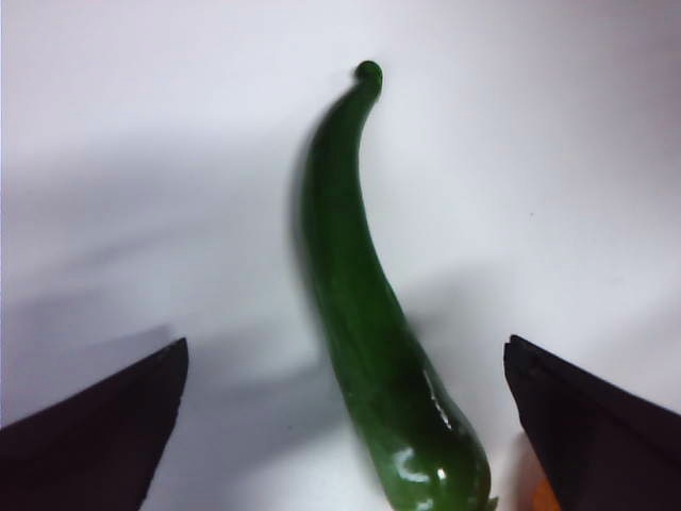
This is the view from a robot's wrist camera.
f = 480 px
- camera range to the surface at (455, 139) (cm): 20
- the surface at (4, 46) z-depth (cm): 17
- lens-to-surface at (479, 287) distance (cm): 19
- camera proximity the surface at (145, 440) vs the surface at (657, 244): surface at (145, 440)
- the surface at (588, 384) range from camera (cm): 10
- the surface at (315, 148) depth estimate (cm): 17
